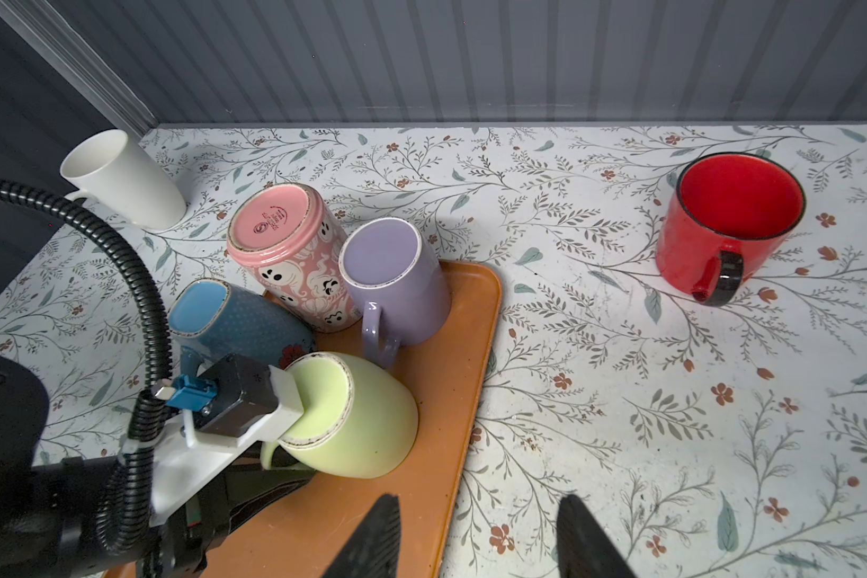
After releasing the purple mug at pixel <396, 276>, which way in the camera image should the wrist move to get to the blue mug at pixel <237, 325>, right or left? left
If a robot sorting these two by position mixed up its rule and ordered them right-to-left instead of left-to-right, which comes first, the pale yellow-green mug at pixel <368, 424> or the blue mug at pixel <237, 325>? the pale yellow-green mug
